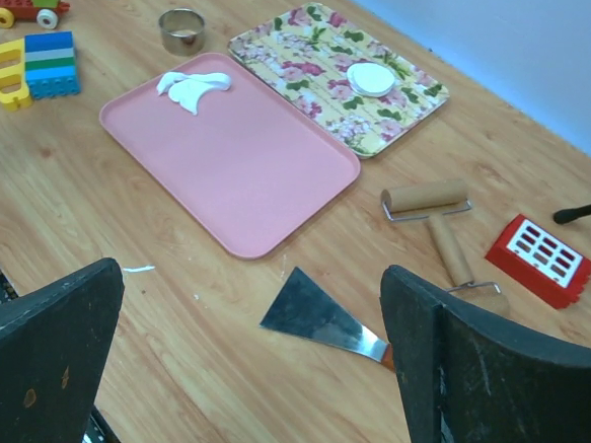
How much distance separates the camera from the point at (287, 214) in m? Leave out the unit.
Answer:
0.529
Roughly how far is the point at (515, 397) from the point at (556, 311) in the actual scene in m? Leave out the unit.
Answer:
0.519
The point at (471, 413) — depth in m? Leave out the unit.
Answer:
0.086
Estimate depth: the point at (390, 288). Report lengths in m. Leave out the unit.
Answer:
0.130
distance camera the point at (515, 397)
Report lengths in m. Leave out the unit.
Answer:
0.072
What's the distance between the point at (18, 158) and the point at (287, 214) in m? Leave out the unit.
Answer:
0.342
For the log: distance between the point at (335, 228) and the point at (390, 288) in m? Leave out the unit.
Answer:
0.401
